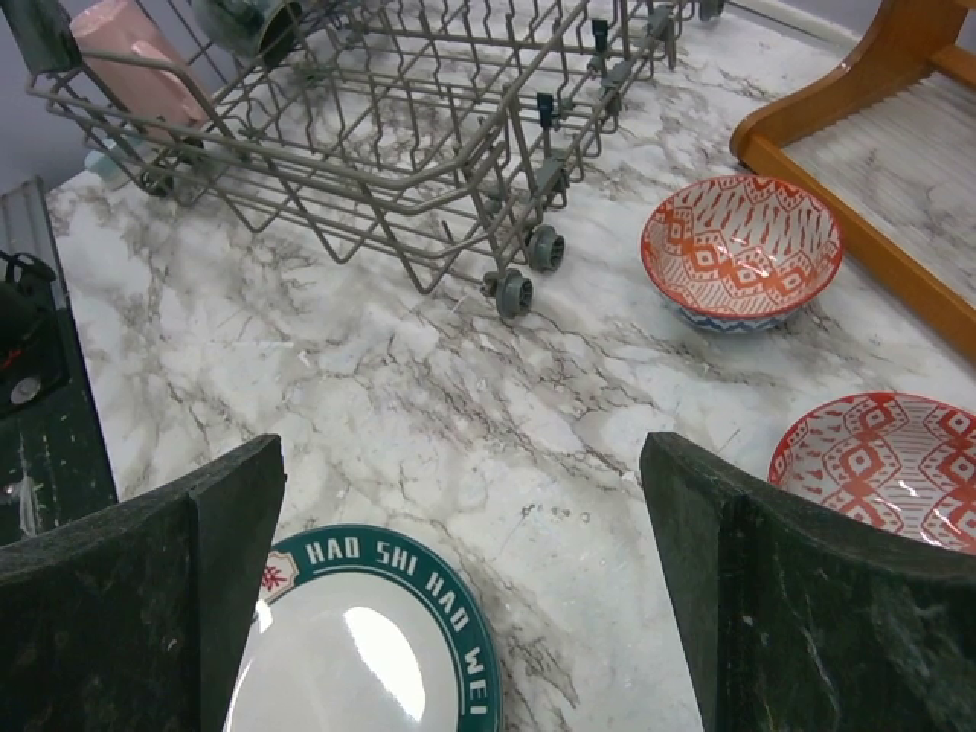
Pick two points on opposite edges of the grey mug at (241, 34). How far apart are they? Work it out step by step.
True size ~ 8.8 cm
Edge pixels: (206, 34), (296, 34)
Apparent size = 296 - 206 = 90 px
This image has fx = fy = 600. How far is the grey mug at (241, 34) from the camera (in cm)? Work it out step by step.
Distance from the camera = focal length * true size / apparent size = 600 * 8.8 / 90 = 58.7 cm
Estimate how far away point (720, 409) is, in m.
0.378
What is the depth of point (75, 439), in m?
0.500
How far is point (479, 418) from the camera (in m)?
0.417
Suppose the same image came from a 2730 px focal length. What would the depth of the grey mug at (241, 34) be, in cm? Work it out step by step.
Distance from the camera = focal length * true size / apparent size = 2730 * 8.8 / 90 = 266.9 cm
